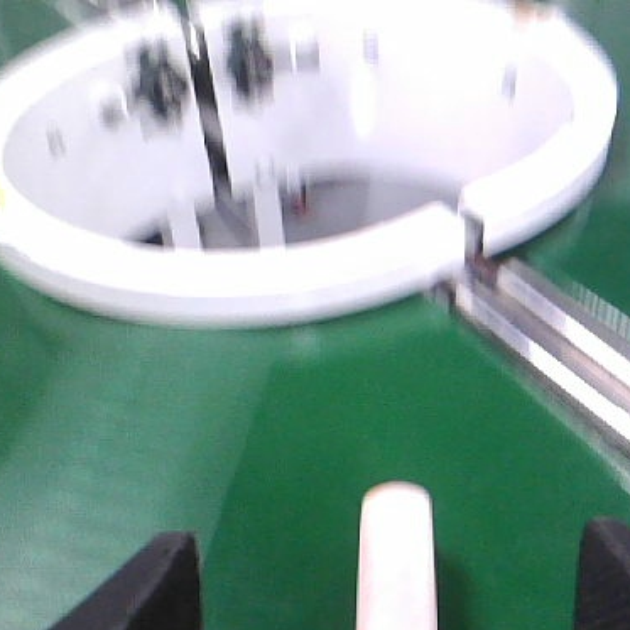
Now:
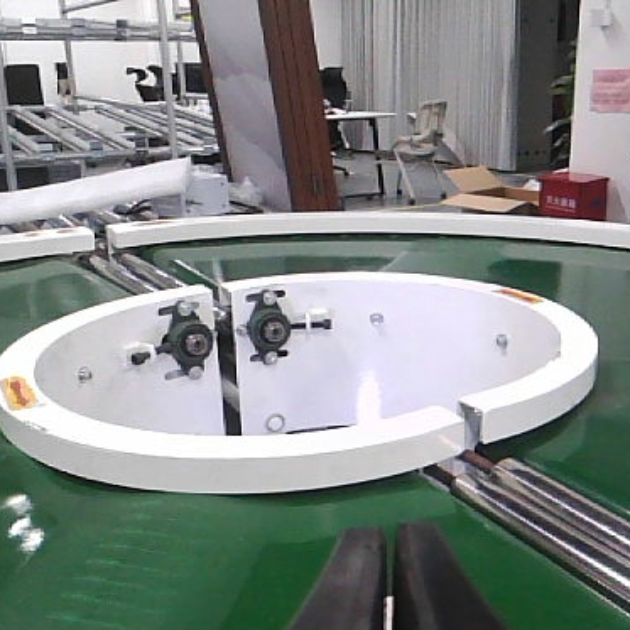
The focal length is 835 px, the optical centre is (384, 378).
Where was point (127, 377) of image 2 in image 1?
[102, 143]
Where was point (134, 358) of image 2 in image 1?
[107, 117]
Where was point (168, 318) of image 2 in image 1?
[137, 67]
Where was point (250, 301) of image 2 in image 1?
[227, 36]
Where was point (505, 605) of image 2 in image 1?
[504, 452]
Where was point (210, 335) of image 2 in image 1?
[185, 84]
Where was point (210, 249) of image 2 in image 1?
out of view
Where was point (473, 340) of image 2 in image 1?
[479, 80]
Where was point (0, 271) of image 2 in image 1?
out of view
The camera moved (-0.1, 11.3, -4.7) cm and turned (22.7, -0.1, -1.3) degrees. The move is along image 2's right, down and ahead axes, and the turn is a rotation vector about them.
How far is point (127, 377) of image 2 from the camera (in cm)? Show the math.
In image 1: (102, 143)
Lens distortion: small
Corrected for the turn = (102, 143) rotated by (-22.7, 0.1, 1.3) degrees = (114, 474)
Parallax in y = 474 − 377 = 97 px
Pixels from centre = 474 − 378 = 96 px
Depth = (focal length × move down − pixels from centre × move ahead) ÷ parallax = (835 × 11.3 − 96 × (-4.7)) ÷ 97 = (9435.5 − (-451.2)) ÷ 97 = 9886.7 ÷ 97 = 101.9 cm
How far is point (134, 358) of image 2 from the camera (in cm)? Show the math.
In image 1: (107, 117)
Lens distortion: small
Corrected for the turn = (107, 117) rotated by (-22.7, 0.1, 1.3) degrees = (122, 450)
Parallax in y = 450 − 358 = 92 px
Pixels from centre = 450 − 378 = 72 px
Depth = (focal length × move down − pixels from centre × move ahead) ÷ parallax = (835 × 11.3 − 72 × (-4.7)) ÷ 92 = (9435.5 − (-338.4)) ÷ 92 = 9773.9 ÷ 92 = 106.2 cm
